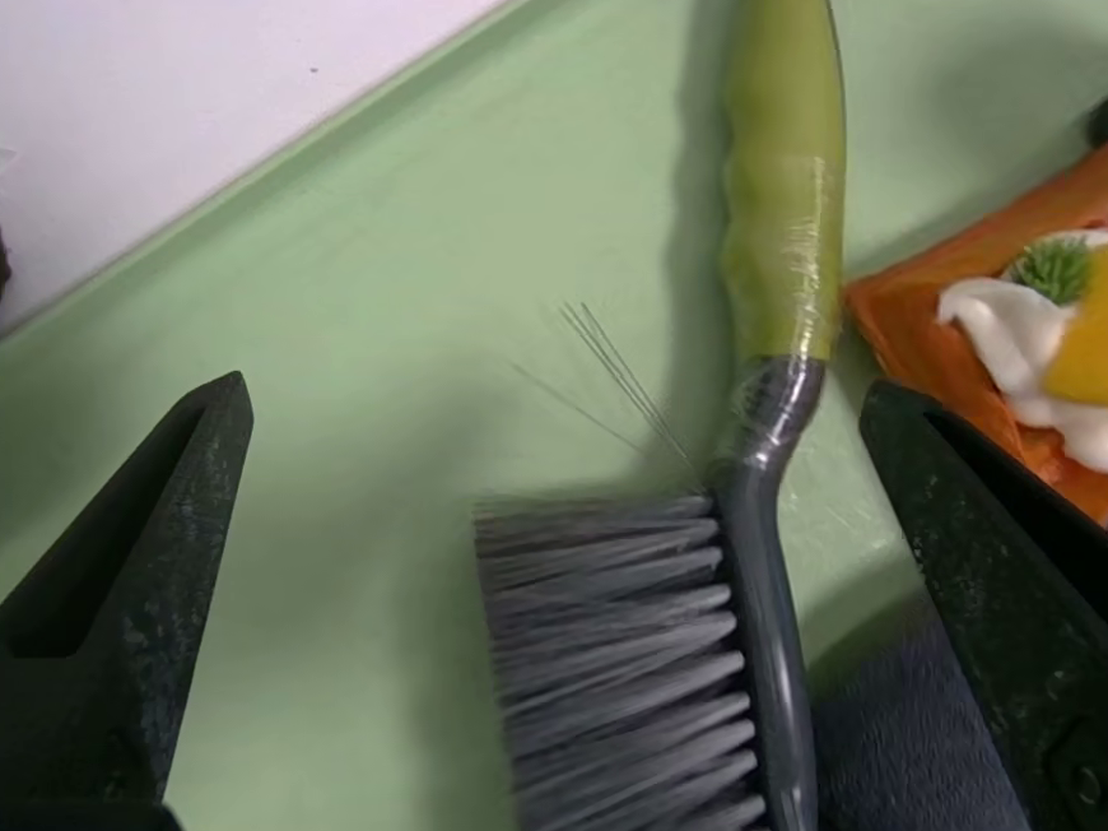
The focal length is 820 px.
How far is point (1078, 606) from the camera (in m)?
0.079
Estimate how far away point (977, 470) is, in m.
0.101
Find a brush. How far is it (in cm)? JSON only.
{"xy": [638, 603], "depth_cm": 18.7}
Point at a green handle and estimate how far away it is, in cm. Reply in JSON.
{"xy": [785, 91], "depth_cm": 20.1}
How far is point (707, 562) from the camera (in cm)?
19.1
